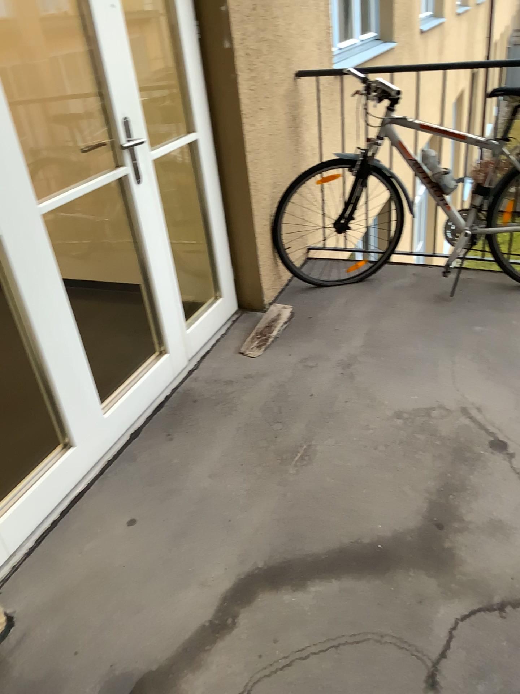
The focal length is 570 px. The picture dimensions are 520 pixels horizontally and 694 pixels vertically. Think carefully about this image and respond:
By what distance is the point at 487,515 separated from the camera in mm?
1695

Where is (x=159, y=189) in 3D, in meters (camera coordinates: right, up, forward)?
(-0.51, 0.77, 2.97)

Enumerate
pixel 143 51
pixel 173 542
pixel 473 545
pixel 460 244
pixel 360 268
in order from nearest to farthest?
pixel 473 545, pixel 173 542, pixel 143 51, pixel 460 244, pixel 360 268

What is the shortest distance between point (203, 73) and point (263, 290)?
105cm

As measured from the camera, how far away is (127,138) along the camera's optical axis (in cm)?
204

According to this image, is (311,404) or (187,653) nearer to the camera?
(187,653)

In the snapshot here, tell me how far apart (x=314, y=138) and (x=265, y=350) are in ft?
4.25

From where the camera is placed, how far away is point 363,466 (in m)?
1.94

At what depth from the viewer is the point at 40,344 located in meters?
1.80

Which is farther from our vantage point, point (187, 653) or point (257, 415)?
point (257, 415)

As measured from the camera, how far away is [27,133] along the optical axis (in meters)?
3.23

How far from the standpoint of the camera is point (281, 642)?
1.43 meters

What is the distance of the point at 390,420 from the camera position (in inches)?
83.8

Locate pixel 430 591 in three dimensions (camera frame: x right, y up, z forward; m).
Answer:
(0.45, -0.66, 1.51)

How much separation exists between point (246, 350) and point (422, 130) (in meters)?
1.33

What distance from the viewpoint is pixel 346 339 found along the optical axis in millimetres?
2664

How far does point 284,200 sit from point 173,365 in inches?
40.7

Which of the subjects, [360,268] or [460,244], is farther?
[360,268]

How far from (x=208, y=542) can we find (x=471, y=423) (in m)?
1.02

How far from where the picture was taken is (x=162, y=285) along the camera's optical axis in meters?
2.30

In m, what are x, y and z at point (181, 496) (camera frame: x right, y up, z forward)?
(-0.26, -0.52, 1.91)

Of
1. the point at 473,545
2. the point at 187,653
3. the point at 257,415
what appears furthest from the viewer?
the point at 257,415

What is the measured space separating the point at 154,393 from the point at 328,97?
1.90m
